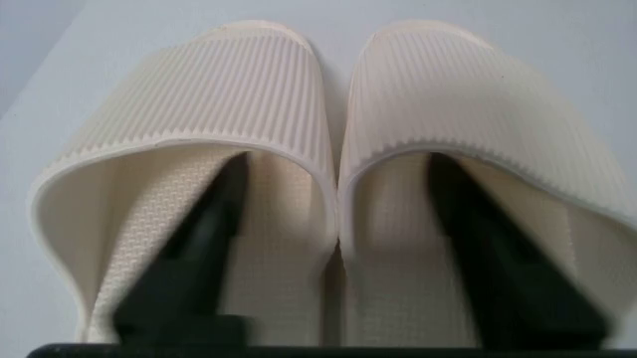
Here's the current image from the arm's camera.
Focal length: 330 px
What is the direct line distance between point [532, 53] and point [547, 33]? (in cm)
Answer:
1.6
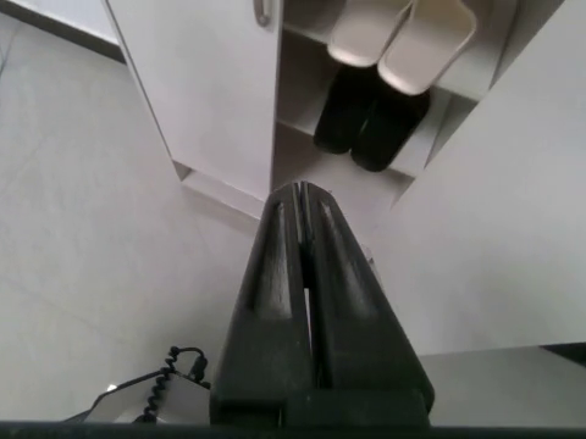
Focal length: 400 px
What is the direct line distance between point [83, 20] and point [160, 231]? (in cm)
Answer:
63.0
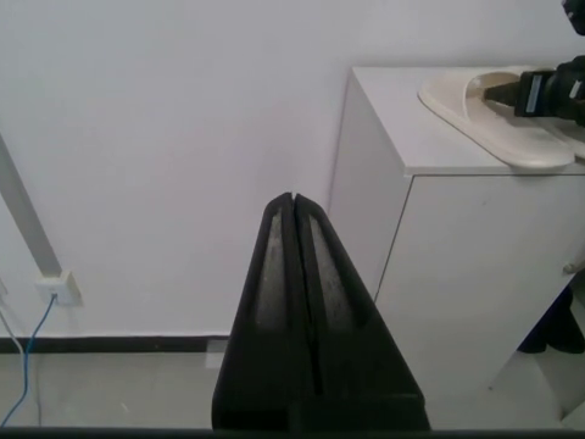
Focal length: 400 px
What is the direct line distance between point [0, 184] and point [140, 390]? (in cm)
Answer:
63.9
